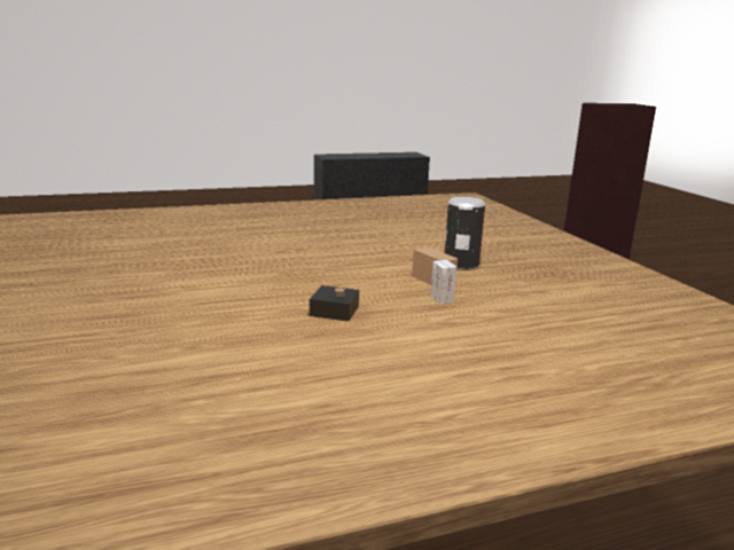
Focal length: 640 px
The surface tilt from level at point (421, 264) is 90°.
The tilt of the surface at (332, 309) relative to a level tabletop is 90°.
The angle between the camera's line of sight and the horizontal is 20°.
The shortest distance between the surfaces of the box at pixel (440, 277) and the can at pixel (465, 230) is 132 millimeters.
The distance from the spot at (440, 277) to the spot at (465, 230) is 173 millimeters.
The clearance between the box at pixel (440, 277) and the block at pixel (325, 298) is 125 millimeters.
